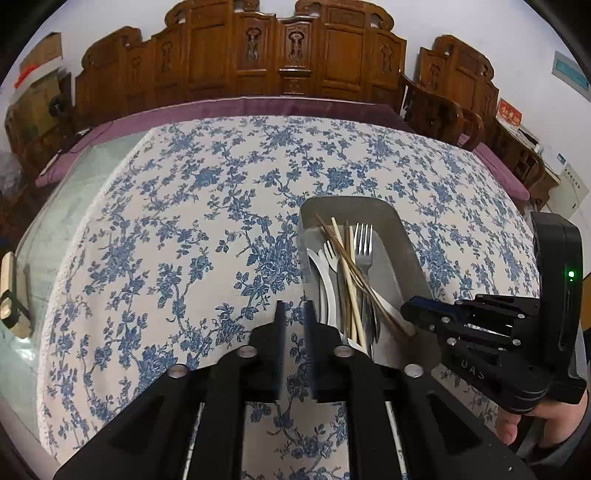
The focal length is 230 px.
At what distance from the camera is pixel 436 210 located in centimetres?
35.4

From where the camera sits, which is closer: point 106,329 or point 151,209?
point 106,329

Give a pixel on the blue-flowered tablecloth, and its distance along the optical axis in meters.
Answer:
(192, 222), 0.298 meters

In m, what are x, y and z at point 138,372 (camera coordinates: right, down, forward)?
(-0.169, 0.131, 0.176)

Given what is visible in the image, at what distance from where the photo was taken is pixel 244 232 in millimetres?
292

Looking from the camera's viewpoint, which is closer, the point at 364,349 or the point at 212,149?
the point at 364,349

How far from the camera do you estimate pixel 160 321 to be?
8.39 inches

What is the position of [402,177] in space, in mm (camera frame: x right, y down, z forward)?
(213, -146, 400)

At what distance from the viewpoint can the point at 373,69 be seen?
0.867 meters

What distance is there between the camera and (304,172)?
1.238 feet

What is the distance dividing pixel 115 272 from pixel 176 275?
0.339ft

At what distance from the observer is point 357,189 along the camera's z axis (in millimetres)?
361

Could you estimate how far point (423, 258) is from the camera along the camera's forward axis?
28.9cm

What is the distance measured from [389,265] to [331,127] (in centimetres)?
39.6

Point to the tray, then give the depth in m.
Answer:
(347,201), 0.274 m

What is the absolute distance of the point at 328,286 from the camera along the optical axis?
227mm

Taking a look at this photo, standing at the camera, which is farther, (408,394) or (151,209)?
(151,209)

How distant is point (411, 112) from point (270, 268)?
108.3 centimetres

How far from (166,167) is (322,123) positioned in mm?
388
